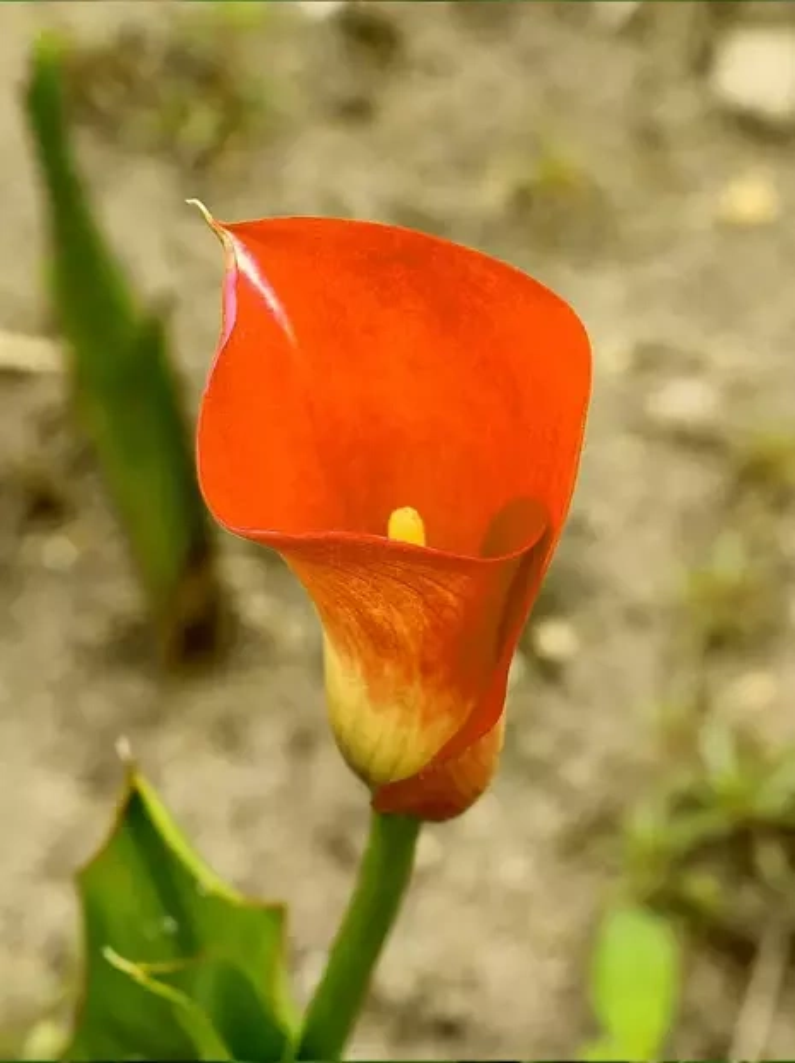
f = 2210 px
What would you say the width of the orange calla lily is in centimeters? 5.4 centimeters
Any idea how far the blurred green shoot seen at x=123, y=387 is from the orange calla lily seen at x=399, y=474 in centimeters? 17.0 centimeters
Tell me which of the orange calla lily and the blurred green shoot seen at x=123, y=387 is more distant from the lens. the blurred green shoot
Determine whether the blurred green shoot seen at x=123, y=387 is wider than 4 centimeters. no
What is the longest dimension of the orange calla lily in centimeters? 8.6 centimeters
